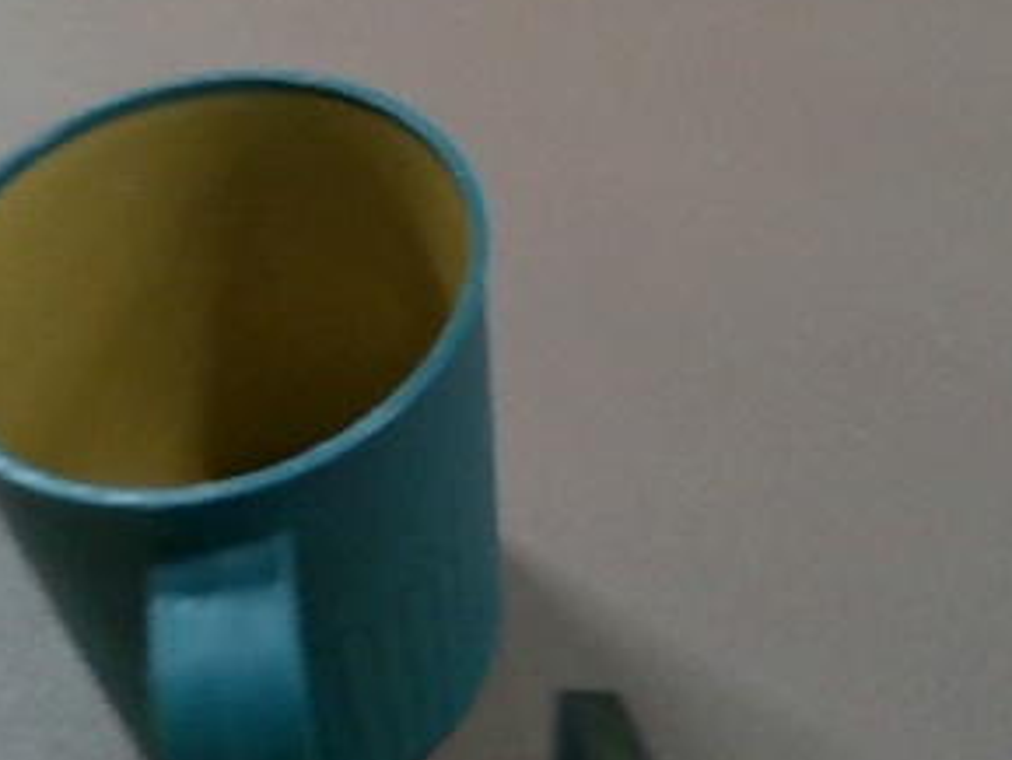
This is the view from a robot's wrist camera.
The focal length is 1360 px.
Determine whether the teal-green cup at (x=201, y=309) is narrower than 4 cm.
No
Depth estimate for the teal-green cup at (x=201, y=309), please.
Around 25.0 cm
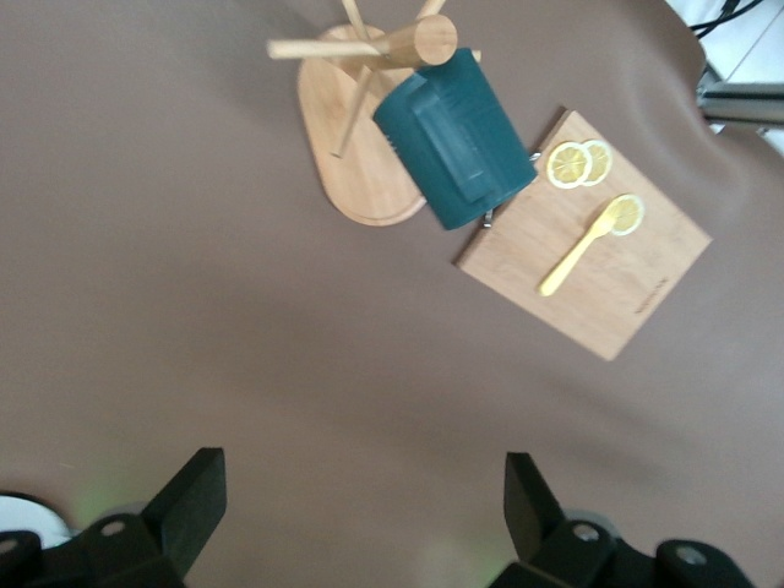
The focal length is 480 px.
Determine whether the dark teal cup at (x=447, y=128) is narrower than 10 cm.
Yes
Depth estimate for the dark teal cup at (x=447, y=128), please.
Around 27.3 cm
